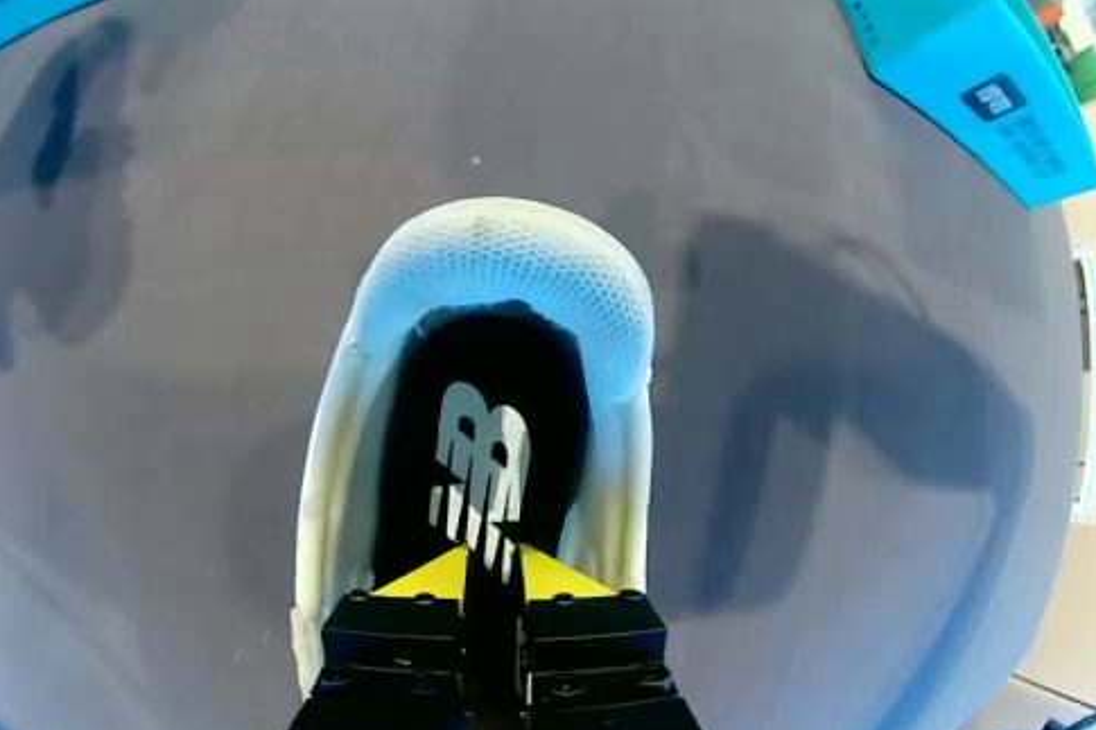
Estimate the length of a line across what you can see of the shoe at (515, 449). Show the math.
Physical size ≈ 6.7 cm
Edge pixels: (311, 439), (649, 457)
Apparent size = √((649 - 311)² + (457 - 439)²) = 338 px
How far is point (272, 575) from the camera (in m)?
0.164
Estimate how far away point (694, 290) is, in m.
0.188
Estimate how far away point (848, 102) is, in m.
0.208
